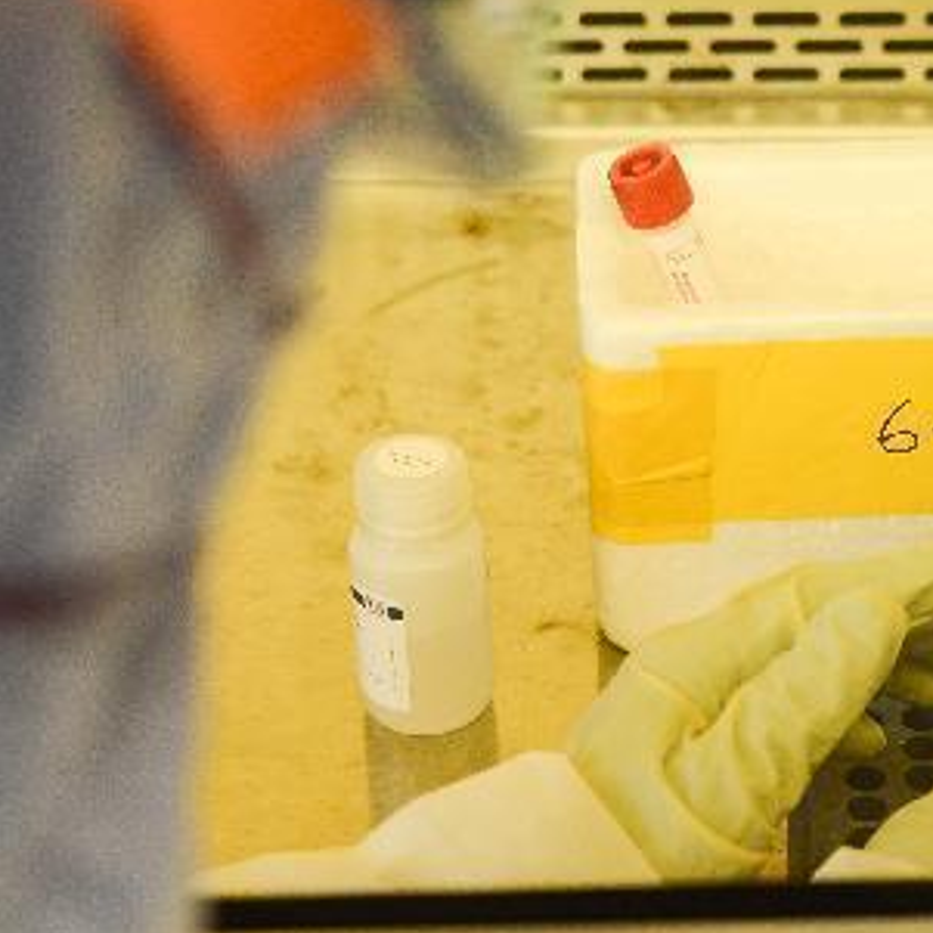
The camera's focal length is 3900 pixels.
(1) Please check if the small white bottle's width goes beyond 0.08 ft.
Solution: yes
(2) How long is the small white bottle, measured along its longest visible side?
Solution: ~0.3 ft
